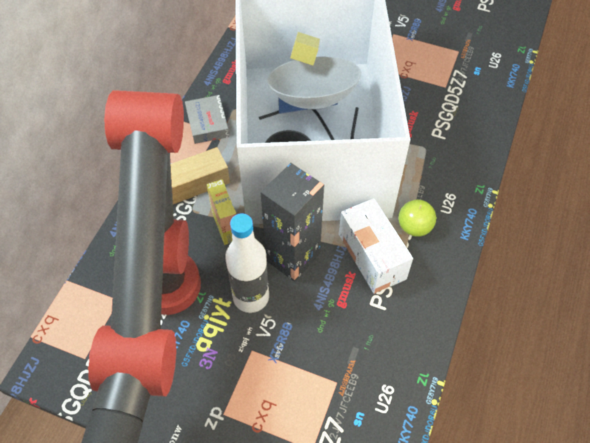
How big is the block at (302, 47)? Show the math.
True size ≈ 4.2 cm
Endpoints: (294, 45), (316, 52)
Size in pixels = √((316 - 294)² + (52 - 45)²) = 23 px
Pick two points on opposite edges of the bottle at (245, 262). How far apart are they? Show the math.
True size ≈ 5.9 cm
Endpoints: (226, 264), (266, 261)
Size in pixels = √((266 - 226)² + (264 - 261)²) = 40 px
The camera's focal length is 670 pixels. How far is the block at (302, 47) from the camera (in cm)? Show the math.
Depth = focal length × true size / size in pixels = 670 × 4.2 / 23 = 122.3 cm
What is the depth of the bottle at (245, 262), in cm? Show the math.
Depth = focal length × true size / size in pixels = 670 × 5.9 / 40 = 98.8 cm
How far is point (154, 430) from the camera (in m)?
1.003
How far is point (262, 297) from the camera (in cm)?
107.7
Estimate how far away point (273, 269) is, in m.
1.145
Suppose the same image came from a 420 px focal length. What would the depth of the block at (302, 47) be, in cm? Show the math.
Depth = focal length × true size / size in pixels = 420 × 4.2 / 23 = 76.7 cm
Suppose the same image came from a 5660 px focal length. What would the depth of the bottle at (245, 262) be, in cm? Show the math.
Depth = focal length × true size / size in pixels = 5660 × 5.9 / 40 = 834.9 cm
